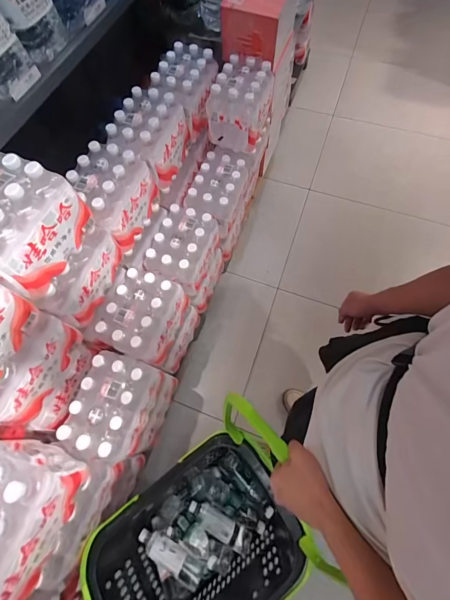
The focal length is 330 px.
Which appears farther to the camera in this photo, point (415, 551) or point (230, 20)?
point (230, 20)

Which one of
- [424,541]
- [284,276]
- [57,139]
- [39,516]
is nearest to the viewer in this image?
[424,541]

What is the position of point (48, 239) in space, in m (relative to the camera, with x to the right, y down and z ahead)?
(-0.387, -0.143, 0.733)

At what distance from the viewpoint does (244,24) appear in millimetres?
946

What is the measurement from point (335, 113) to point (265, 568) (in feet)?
6.90

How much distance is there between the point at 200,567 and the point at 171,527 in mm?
135

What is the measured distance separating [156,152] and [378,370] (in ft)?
2.87

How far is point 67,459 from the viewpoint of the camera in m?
0.87

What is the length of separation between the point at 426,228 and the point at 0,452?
1796 mm

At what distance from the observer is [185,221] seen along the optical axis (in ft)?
3.62

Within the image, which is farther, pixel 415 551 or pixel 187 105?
pixel 187 105

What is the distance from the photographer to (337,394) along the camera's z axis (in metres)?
0.54

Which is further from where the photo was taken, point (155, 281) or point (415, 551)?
point (155, 281)

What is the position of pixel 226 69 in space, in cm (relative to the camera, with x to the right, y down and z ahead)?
(0.4, -81.5, 103.1)

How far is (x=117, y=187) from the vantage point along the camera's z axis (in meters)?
0.94

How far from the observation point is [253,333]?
1569mm

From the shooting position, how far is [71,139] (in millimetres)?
1287

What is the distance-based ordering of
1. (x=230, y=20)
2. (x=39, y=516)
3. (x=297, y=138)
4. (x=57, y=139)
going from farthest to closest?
(x=297, y=138), (x=57, y=139), (x=230, y=20), (x=39, y=516)

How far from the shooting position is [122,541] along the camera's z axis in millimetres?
1171

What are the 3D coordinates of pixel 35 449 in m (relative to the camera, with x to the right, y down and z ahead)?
(-0.418, 0.310, 0.840)

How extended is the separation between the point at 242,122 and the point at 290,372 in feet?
3.39

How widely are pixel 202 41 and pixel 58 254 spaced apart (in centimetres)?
124.6

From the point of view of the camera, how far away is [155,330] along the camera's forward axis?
108.6 cm
